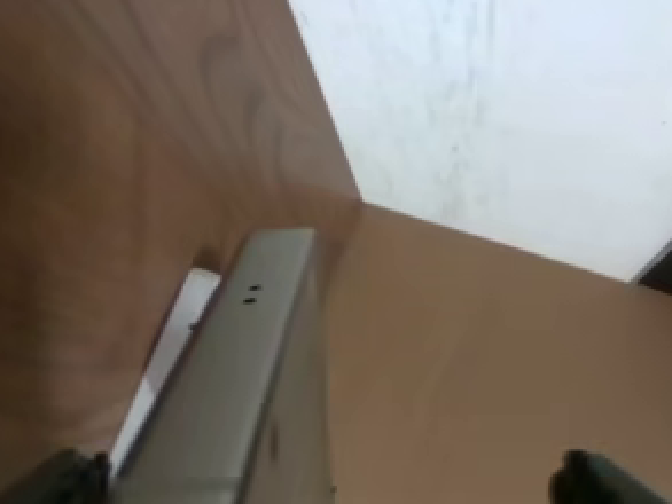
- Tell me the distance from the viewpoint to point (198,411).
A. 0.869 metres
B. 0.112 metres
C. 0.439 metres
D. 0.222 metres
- B.
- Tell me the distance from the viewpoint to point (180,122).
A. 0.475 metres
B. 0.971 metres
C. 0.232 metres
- A.
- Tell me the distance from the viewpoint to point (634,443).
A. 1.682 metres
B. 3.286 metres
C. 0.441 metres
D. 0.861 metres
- D.
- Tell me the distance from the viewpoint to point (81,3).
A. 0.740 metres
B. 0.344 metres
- B.
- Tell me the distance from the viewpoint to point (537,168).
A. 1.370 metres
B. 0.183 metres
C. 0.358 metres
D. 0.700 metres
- D.
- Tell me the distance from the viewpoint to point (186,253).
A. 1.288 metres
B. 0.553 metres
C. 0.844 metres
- B.
